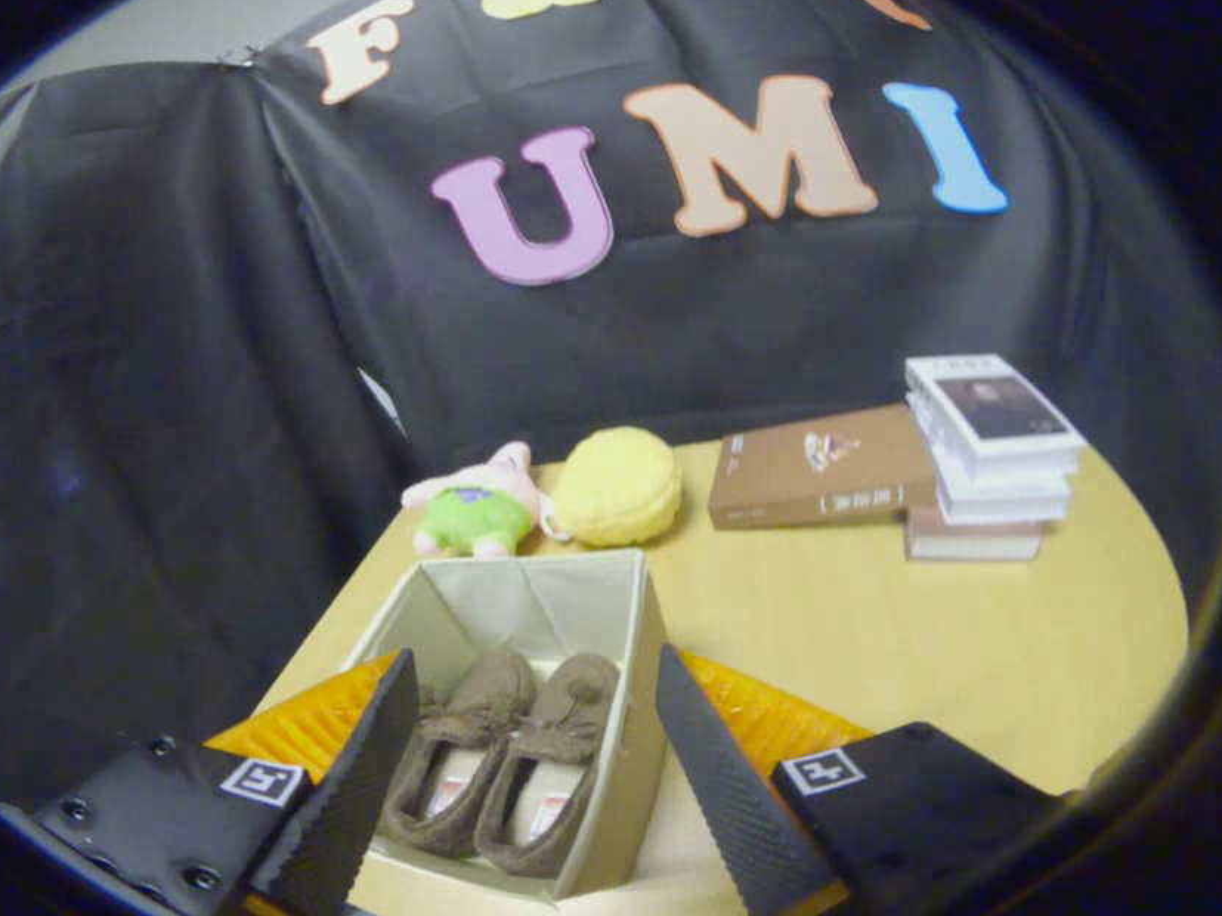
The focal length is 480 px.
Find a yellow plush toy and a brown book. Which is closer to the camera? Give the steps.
Yellow plush toy: pixel (619, 486), depth ≈ 55.2 cm
Brown book: pixel (835, 467), depth ≈ 49.3 cm
Compare the depths: 49.3 < 55.2
Answer: brown book
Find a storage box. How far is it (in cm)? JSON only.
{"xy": [560, 605], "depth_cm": 38.6}
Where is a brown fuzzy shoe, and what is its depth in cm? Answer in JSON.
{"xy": [540, 789], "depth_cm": 31.0}
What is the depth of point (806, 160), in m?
0.532
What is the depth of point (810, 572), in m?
0.445
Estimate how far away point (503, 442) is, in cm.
107.0
